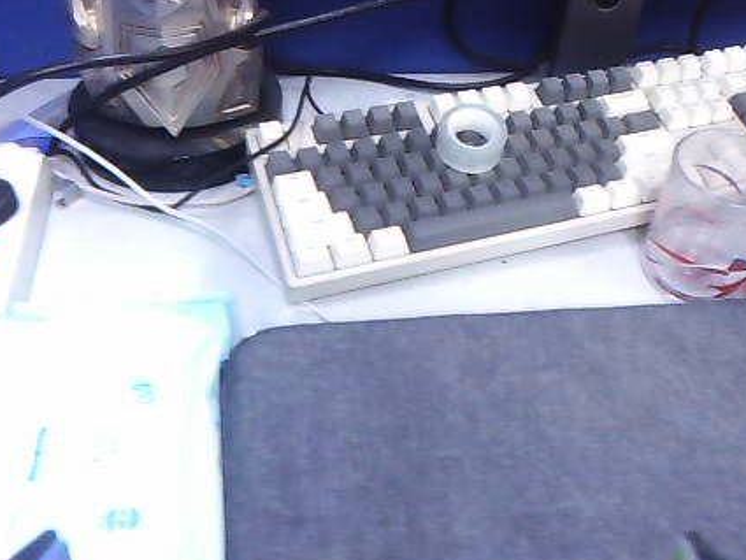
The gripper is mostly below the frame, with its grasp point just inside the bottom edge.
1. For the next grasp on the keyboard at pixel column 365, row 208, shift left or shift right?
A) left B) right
A
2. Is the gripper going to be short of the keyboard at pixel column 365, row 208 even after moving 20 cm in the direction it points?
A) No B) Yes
B
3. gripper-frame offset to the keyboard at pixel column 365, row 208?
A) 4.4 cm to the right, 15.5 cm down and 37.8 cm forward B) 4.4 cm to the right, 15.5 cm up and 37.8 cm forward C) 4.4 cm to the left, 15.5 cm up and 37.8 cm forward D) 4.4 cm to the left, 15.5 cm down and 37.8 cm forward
D
